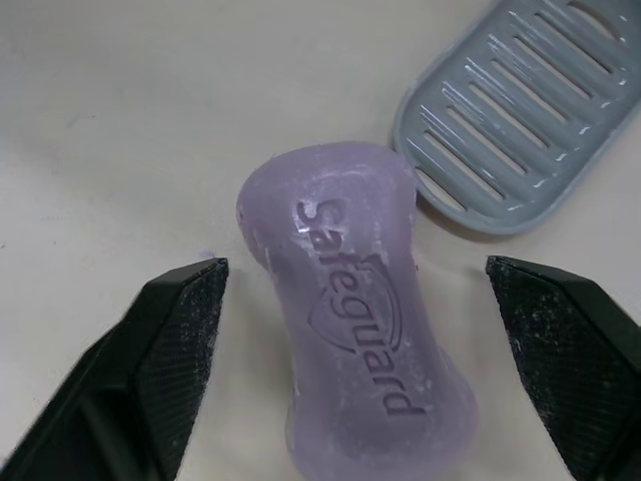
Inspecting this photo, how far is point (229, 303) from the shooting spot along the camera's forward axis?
0.108 meters

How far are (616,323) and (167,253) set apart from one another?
105 mm

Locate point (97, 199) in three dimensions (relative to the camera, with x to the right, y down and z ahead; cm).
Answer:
(-6.5, -1.2, 11.3)

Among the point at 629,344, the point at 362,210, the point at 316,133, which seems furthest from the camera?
the point at 316,133

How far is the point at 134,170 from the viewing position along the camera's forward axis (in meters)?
0.115

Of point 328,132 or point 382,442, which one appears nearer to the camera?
point 382,442

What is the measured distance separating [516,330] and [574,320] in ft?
0.065

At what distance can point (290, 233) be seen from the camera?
8.5cm

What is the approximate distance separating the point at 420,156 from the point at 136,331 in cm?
8.8

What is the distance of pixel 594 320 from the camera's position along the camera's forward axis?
6.5 centimetres

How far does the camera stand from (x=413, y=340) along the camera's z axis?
80 millimetres

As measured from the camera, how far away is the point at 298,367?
0.296 feet

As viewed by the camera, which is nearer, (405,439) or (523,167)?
(405,439)

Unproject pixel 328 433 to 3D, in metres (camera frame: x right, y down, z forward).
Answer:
(0.001, 0.040, 0.081)

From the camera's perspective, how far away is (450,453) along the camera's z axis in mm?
84

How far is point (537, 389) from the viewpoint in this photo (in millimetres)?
79

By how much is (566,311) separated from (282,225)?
0.190ft

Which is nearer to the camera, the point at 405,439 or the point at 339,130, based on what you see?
the point at 405,439

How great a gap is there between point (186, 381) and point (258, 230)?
35mm

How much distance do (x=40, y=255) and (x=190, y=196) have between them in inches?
1.78

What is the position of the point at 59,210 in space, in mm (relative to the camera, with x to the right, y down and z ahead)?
(-76, -9, 112)

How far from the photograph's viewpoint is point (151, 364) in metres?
0.061

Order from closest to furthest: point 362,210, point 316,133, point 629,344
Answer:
1. point 629,344
2. point 362,210
3. point 316,133
